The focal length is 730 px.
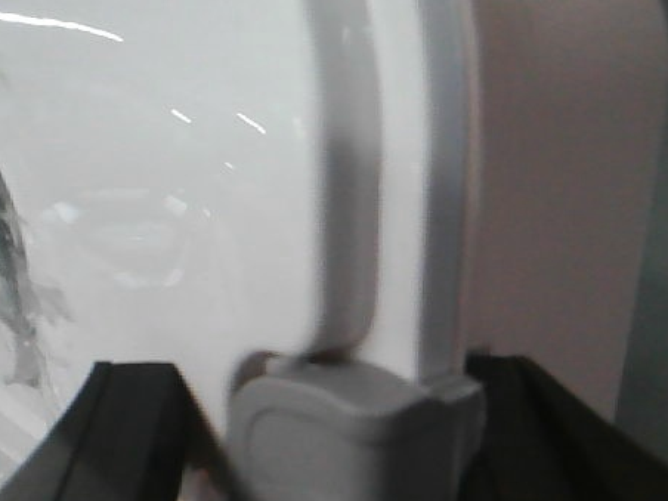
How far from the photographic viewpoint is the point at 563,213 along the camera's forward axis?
0.118m

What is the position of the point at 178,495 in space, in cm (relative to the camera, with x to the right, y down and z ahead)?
(-2.3, 3.6, 11.1)

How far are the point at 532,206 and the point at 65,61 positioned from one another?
74mm

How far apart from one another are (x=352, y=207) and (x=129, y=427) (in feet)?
0.127

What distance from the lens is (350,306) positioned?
95mm

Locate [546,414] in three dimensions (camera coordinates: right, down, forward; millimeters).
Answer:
(27, 21, 96)

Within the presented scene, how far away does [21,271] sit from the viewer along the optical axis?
0.156 m

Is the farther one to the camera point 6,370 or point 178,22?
point 6,370

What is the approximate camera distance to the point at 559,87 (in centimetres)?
11.2

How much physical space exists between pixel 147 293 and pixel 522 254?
5.8 cm

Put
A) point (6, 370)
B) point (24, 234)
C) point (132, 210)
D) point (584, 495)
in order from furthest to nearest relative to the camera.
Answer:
point (6, 370) > point (24, 234) > point (132, 210) > point (584, 495)

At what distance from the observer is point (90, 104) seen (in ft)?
0.344

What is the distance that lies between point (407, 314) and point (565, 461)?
2.5cm

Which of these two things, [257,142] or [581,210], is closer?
[257,142]

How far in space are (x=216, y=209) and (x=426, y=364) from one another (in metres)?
0.037

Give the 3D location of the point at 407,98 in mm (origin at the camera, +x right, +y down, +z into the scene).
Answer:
(9, -19, 89)

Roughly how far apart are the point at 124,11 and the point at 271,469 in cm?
6.8

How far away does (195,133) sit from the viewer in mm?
103

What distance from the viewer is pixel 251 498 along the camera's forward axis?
10.1cm

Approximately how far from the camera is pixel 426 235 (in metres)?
0.092

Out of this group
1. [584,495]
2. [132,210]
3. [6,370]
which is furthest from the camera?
[6,370]

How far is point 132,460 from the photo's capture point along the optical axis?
85 mm
